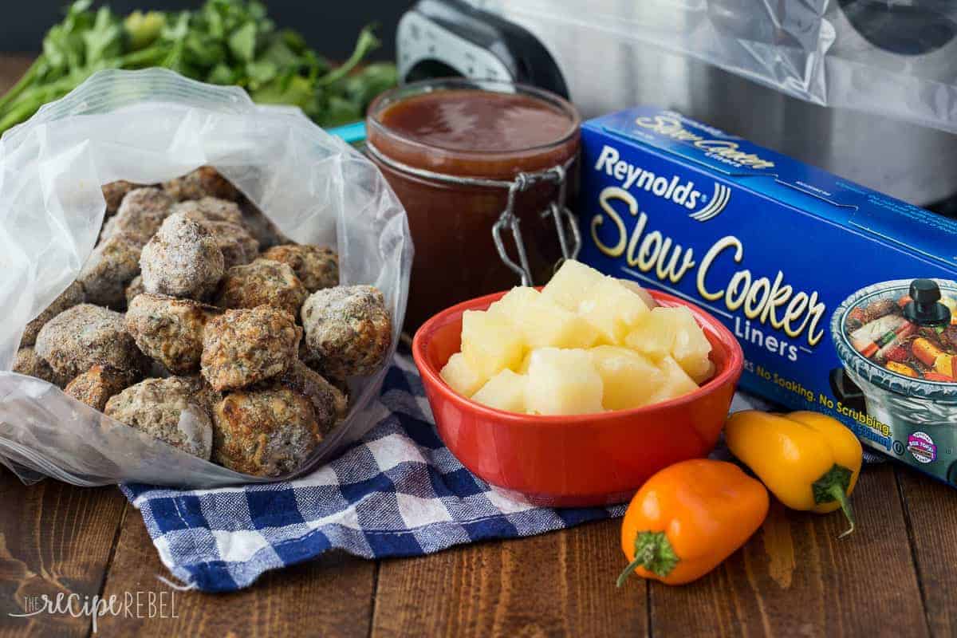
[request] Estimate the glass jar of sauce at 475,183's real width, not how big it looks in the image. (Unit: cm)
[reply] 9.1 cm
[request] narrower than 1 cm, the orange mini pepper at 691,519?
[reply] No
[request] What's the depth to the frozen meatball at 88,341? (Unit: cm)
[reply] 62.3 cm
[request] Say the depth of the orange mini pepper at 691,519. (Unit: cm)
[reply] 56.8 cm
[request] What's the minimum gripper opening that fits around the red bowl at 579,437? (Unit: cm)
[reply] 10.2 cm
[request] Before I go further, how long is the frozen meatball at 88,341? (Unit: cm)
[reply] 3.9 cm
